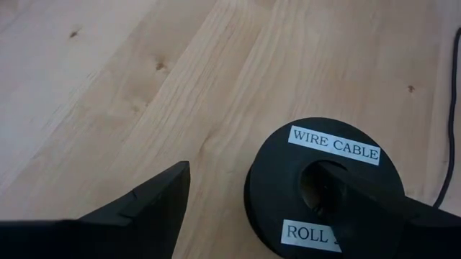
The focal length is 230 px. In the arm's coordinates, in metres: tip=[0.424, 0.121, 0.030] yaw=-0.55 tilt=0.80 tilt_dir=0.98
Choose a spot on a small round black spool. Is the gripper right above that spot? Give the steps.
Small round black spool: pixel (274, 201)
Spot straight below the gripper: (253, 172)
Gap right in the picture ≈ 0.008 m
Gap up in the picture ≈ -0.014 m
Picture right, in the arm's axes = (cos(yaw), sin(yaw)) = (cos(-0.55), sin(-0.55)) = (0.853, -0.523)
Picture up, in the arm's axes = (-sin(yaw), cos(yaw)) = (0.523, 0.853)
Move = gap right * picture right + gap up * picture up = 0.008 * (0.853, -0.523) + (-0.014) * (0.523, 0.853) = (0.000, -0.016) m
New position = tip + move = (0.424, 0.121) + (0.000, -0.016) = (0.424, 0.105) m
Length of the move = sqrt(0.000^2 + (-0.016)^2) = 0.016 m
Lined up (within 0.02 m)? 0.016 < 0.02, so yes
